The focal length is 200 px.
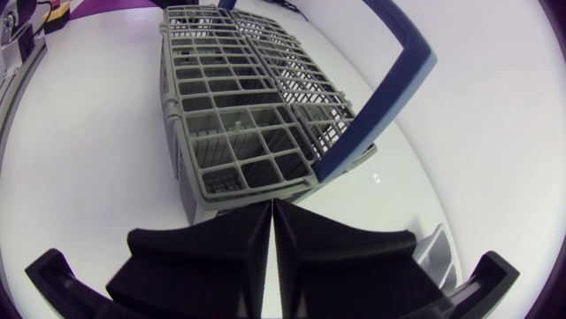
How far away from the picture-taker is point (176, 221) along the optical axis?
16.9 cm

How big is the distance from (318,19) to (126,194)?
85.1 cm

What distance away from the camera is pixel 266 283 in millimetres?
170

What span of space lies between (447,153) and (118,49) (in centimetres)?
79.4

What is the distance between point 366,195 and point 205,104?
0.283 meters

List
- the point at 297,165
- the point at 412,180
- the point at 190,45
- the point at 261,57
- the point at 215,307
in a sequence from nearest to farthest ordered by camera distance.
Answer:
the point at 215,307 → the point at 297,165 → the point at 190,45 → the point at 261,57 → the point at 412,180

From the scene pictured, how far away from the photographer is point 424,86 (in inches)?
16.86

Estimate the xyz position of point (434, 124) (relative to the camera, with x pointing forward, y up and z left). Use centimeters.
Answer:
(42.5, 6.9, -44.2)

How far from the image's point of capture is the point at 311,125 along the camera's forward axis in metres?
0.131

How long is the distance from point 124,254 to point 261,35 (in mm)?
257

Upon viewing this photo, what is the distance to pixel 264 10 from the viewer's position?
2.006 feet

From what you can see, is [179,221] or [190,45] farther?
[179,221]

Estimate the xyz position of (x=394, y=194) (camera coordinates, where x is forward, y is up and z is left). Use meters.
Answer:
(0.333, -0.087, -0.232)

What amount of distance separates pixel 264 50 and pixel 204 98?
0.290 ft

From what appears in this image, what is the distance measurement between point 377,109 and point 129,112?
26.3 cm

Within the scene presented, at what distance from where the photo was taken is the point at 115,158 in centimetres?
16.9

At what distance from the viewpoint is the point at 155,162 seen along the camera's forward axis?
0.191 meters

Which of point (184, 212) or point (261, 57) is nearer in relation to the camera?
point (261, 57)

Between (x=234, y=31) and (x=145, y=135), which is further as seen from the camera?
(x=145, y=135)

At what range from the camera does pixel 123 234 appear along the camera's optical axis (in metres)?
0.137

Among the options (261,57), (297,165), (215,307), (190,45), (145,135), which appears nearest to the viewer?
(215,307)

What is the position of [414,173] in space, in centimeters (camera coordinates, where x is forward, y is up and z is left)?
(41.5, -6.0, -35.0)

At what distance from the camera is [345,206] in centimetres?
26.6
